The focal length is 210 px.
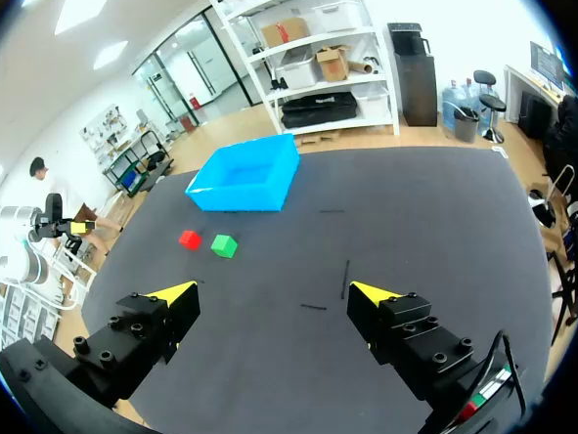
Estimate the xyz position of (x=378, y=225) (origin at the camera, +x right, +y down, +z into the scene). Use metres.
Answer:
(0.138, 0.013, 0.297)

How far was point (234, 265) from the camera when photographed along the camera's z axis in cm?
34.3

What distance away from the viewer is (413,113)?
1460 millimetres

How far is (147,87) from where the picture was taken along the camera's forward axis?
3180mm

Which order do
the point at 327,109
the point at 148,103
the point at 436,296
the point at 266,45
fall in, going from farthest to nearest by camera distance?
the point at 148,103 > the point at 327,109 > the point at 266,45 > the point at 436,296

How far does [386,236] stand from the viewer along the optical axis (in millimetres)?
280

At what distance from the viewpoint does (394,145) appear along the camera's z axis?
4.872 feet

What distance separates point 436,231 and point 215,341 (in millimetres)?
367

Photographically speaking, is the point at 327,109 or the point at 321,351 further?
the point at 327,109

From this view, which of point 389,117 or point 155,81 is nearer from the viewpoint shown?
point 389,117

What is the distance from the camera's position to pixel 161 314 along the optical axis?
6.7 cm

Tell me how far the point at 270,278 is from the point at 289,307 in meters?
0.06

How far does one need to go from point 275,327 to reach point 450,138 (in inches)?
76.90

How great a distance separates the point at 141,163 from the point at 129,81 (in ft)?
7.53

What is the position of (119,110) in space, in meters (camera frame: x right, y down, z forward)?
(-3.750, -2.377, 2.993)

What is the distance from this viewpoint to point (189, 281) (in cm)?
35.3

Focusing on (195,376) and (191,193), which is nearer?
(195,376)

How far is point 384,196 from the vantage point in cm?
32.5

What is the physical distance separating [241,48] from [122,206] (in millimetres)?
3024

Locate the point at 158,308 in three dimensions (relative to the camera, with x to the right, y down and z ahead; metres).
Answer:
(-0.052, 0.037, 0.065)

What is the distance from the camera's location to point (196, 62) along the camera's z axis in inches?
109.91

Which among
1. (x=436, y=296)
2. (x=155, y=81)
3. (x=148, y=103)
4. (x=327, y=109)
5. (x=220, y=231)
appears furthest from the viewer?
(x=148, y=103)

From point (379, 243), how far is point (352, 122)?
167.8 cm
